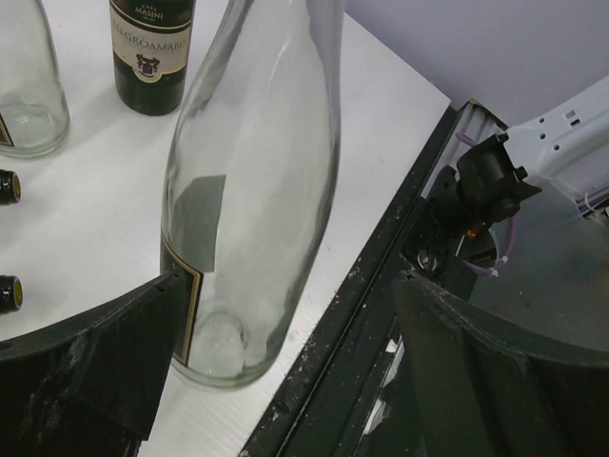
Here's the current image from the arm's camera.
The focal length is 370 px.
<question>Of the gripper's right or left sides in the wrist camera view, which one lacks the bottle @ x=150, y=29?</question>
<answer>right</answer>
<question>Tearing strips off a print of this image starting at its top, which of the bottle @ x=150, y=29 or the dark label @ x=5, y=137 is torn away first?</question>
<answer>the bottle</answer>
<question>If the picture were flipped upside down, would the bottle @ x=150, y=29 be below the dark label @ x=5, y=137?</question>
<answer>yes</answer>
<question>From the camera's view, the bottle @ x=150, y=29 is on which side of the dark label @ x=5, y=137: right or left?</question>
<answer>right</answer>
